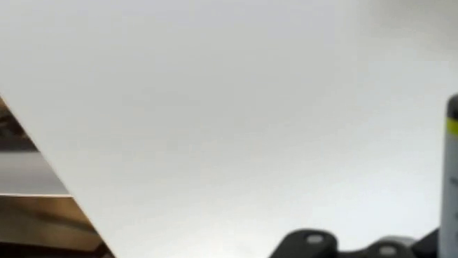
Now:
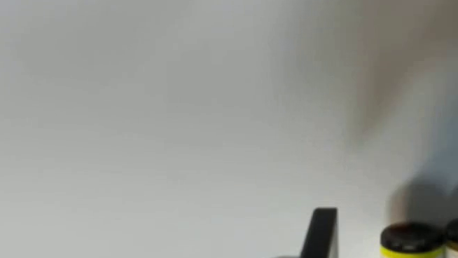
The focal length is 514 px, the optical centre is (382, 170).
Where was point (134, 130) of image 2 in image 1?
out of view
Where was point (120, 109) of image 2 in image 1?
out of view
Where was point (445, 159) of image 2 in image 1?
out of view
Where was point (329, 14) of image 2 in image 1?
out of view
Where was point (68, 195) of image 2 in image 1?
out of view
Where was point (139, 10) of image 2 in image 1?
out of view
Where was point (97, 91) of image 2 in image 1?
out of view
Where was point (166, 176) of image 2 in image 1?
out of view
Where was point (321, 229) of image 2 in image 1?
on the gripper
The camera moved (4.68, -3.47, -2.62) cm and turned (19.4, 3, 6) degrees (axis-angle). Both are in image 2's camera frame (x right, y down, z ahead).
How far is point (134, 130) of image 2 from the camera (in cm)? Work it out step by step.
In image 1: out of view, so can't triangulate
Depth by eye ~ 20.7 cm
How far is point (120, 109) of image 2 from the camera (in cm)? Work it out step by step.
In image 1: out of view, so can't triangulate
Depth by eye ~ 20.6 cm
